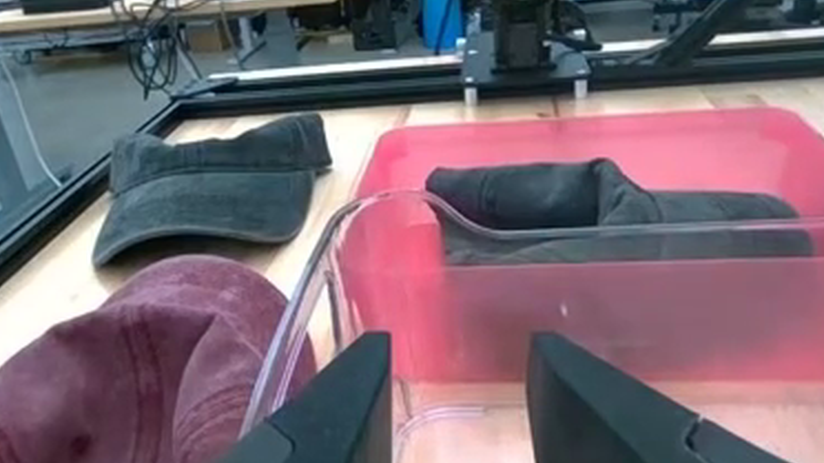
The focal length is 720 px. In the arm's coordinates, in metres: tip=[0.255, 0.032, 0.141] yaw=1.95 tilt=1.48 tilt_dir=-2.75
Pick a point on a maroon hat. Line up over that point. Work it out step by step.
Maroon hat: at (105, 417)
Going straight down, the gripper lands: below the picture
Error right in the picture ~ -0.146 m
Error up in the picture ~ 0.152 m
Picture right, in the arm's axes = (cos(yaw), sin(yaw)) = (cos(1.95), sin(1.95)) = (-0.370, 0.929)
Picture up, in the arm's axes = (-sin(yaw), cos(yaw)) = (-0.929, -0.370)
Move = error right * picture right + error up * picture up = -0.146 * (-0.370, 0.929) + 0.152 * (-0.929, -0.370) = (-0.087, -0.192) m
New position = tip + move = (0.255, 0.032) + (-0.087, -0.192) = (0.168, -0.160) m
Length of the move = sqrt((-0.087)**2 + (-0.192)**2) = 0.211 m
Lined up to begin with (within 0.02 m)? 0.211 >= 0.02, so no
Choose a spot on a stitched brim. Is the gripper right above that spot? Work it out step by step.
Stitched brim: at (246, 207)
Going straight down, the gripper lands: below the picture
Error right in the picture ~ -0.128 m
Error up in the picture ~ 0.371 m
Picture right, in the arm's axes = (cos(yaw), sin(yaw)) = (cos(1.95), sin(1.95)) = (-0.370, 0.929)
Picture up, in the arm's axes = (-sin(yaw), cos(yaw)) = (-0.929, -0.370)
Move = error right * picture right + error up * picture up = -0.128 * (-0.370, 0.929) + 0.371 * (-0.929, -0.370) = (-0.297, -0.256) m
New position = tip + move = (0.255, 0.032) + (-0.297, -0.256) = (-0.042, -0.224) m
Length of the move = sqrt((-0.297)**2 + (-0.256)**2) = 0.392 m
Lined up (within 0.02 m)? 0.392 >= 0.02, so no
